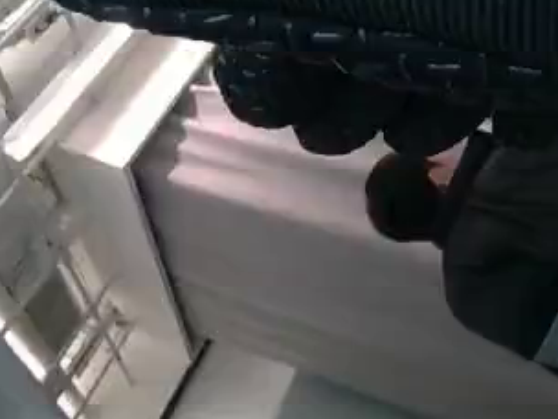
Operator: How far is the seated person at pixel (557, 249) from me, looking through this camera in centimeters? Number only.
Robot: 99.7
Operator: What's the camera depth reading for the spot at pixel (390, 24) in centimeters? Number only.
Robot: 6.7
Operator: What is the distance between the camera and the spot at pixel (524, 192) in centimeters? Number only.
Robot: 104.7
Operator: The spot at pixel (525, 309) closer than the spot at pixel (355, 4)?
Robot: Nope
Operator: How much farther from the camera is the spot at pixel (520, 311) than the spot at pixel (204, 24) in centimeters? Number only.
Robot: 97.4
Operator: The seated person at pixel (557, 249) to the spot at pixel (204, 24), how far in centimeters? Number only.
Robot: 100.2
